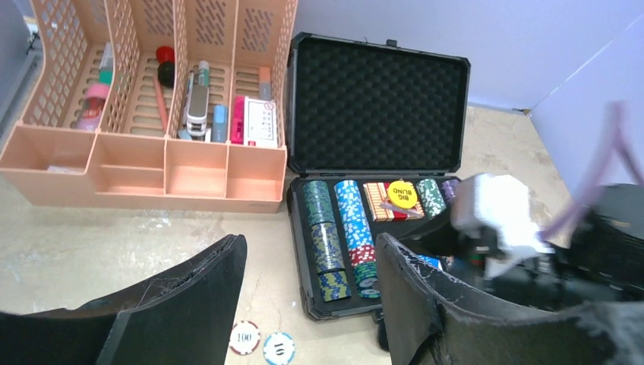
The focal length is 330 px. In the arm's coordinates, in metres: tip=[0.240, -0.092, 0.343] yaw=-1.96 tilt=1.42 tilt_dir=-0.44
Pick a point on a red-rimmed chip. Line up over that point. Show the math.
Red-rimmed chip: pixel (244, 334)
Spot straight below the gripper: (244, 342)
Gap right in the picture ~ -0.001 m
Gap up in the picture ~ 0.010 m
Picture right, in the arm's axes = (cos(yaw), sin(yaw)) = (cos(-1.96), sin(-1.96)) = (-0.379, -0.925)
Picture up, in the arm's axes = (-sin(yaw), cos(yaw)) = (0.925, -0.379)
Move = gap right * picture right + gap up * picture up = -0.001 * (-0.379, -0.925) + 0.010 * (0.925, -0.379) = (0.010, -0.003) m
Goal = tip + move = (0.240, -0.092) + (0.010, -0.003) = (0.250, -0.095) m
Length of the move = sqrt(0.010**2 + (-0.003)**2) = 0.010 m
Lined up already (within 0.02 m)? 0.010 < 0.02, so yes
